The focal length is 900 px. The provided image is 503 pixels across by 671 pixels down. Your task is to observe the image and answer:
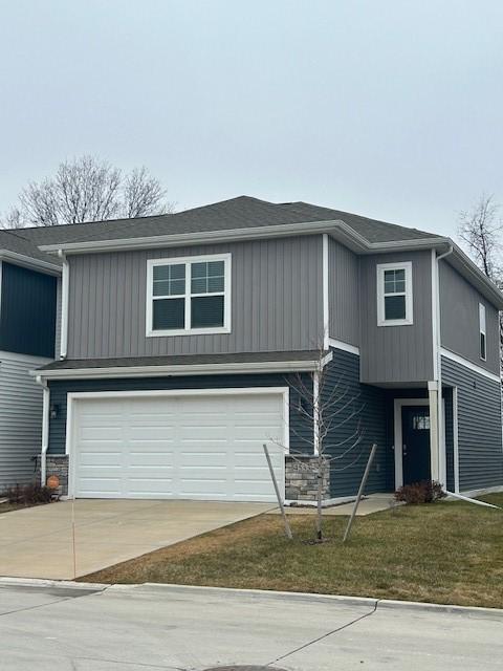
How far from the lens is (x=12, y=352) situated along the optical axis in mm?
21625

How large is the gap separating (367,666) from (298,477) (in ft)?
33.7

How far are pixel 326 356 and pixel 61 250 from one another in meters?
6.73

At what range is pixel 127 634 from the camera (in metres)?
8.31

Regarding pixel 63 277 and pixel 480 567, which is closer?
pixel 480 567

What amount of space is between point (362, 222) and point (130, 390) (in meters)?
7.31

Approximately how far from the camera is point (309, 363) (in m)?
17.3

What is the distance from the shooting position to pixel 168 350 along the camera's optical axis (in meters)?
19.5

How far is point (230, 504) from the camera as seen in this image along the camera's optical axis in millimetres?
17750

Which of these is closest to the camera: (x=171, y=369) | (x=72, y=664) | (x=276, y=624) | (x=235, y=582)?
(x=72, y=664)

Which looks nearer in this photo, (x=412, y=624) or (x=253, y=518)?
(x=412, y=624)

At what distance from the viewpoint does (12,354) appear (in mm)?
21594

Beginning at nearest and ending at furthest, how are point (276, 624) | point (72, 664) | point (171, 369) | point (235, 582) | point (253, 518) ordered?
1. point (72, 664)
2. point (276, 624)
3. point (235, 582)
4. point (253, 518)
5. point (171, 369)

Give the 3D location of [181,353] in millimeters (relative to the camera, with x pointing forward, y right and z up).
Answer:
(19328, -1491, -392)

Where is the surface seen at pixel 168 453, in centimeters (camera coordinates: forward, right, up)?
(1889, -174, -247)

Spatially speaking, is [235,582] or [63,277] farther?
[63,277]

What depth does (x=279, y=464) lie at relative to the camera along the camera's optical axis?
1788 centimetres

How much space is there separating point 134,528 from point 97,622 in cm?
622

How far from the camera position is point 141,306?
65.0ft

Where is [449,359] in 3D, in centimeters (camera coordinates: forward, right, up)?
(2103, 460, -55)

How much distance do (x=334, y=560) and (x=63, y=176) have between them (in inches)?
1394

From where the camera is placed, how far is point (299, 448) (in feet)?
57.6

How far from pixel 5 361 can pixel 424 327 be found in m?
9.78
